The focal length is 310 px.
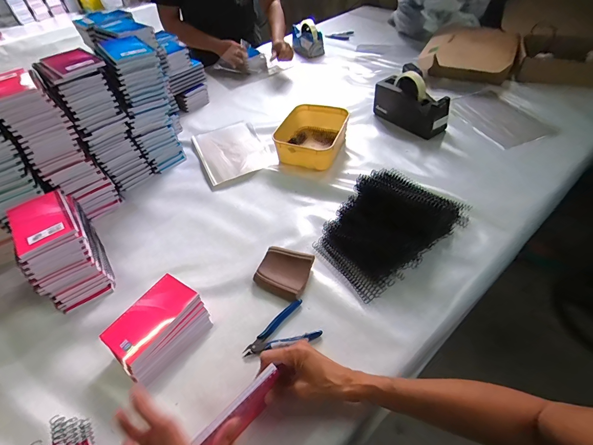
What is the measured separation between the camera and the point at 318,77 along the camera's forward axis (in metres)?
1.228

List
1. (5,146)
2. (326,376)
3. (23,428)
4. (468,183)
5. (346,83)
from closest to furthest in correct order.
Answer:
(326,376) < (23,428) < (5,146) < (468,183) < (346,83)

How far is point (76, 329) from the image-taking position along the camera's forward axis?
532mm

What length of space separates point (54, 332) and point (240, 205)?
409mm

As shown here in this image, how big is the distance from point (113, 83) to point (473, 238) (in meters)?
0.789

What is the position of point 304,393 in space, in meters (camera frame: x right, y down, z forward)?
(0.010, 0.209, 0.381)

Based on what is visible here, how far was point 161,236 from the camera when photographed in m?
0.663

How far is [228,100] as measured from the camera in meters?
1.109

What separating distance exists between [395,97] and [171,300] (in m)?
0.745

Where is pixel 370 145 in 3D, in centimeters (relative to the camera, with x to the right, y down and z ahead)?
(19.6, -20.2, 82.3)

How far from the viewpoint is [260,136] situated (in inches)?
35.48

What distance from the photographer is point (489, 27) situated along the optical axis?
1.197 metres

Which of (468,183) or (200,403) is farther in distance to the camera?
(468,183)

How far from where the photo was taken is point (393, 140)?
0.821 m

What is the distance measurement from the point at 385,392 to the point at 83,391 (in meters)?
0.438

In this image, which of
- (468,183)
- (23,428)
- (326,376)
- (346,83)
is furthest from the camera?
(346,83)

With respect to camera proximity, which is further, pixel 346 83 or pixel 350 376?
pixel 346 83

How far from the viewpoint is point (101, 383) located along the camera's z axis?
477 mm

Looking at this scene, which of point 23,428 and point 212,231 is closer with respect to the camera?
point 23,428

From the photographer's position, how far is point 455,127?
0.873m

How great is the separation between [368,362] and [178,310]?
0.295 m

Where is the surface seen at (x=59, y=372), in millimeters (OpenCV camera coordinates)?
(-367, 232, 481)

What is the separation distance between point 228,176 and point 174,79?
46.6 cm
